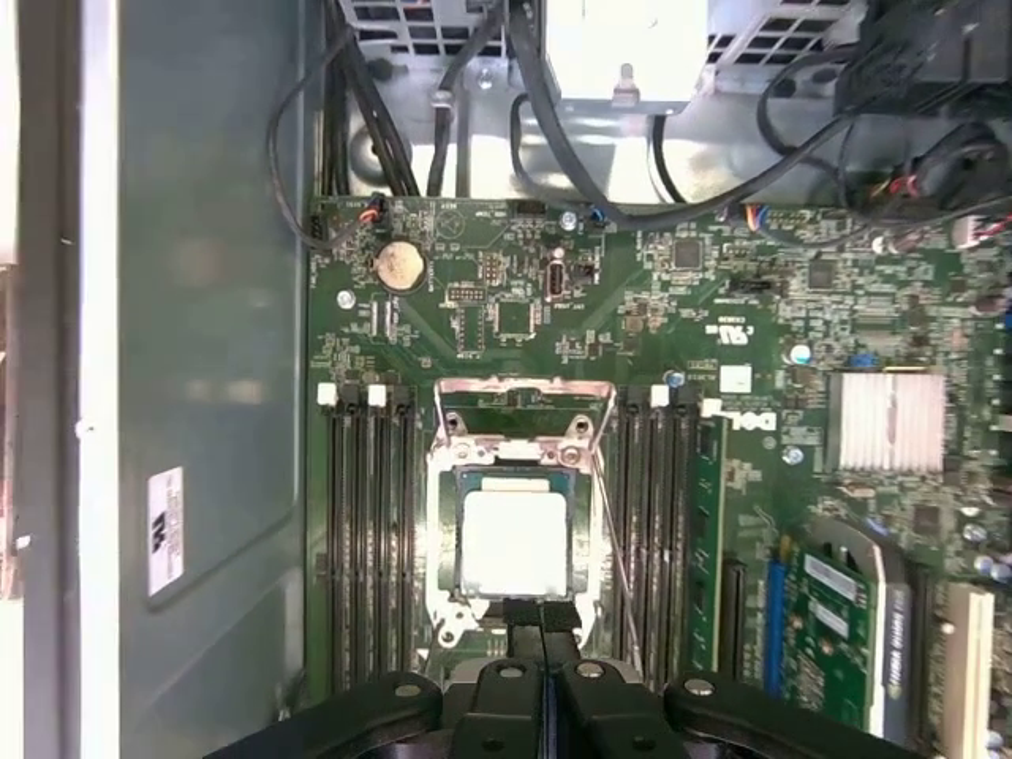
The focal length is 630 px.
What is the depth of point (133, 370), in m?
0.144
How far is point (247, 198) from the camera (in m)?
0.209
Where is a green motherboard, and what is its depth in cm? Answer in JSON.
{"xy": [736, 340], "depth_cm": 27.3}
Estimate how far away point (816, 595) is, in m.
0.239
